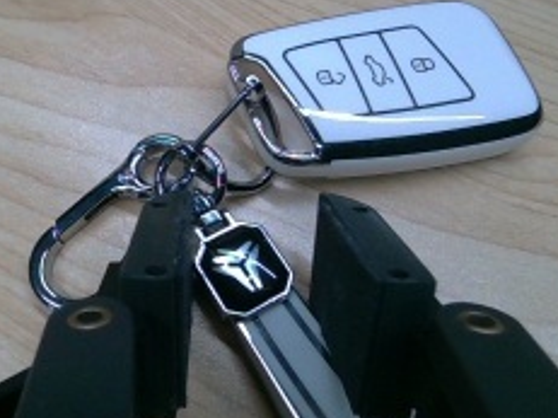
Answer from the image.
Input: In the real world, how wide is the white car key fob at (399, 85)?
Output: Roughly 39 mm.
